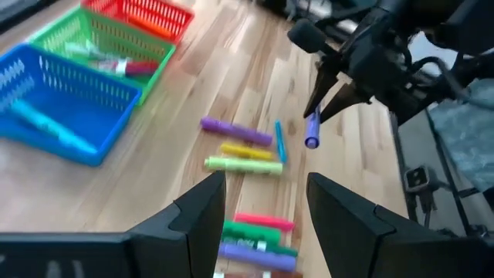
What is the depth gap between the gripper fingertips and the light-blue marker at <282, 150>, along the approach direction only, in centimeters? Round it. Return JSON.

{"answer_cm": 30}

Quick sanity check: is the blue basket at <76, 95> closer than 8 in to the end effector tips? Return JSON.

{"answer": false}

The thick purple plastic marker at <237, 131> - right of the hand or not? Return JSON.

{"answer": false}

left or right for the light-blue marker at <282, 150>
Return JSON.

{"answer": "right"}

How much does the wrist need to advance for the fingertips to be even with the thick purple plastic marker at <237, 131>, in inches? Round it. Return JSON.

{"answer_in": 11}

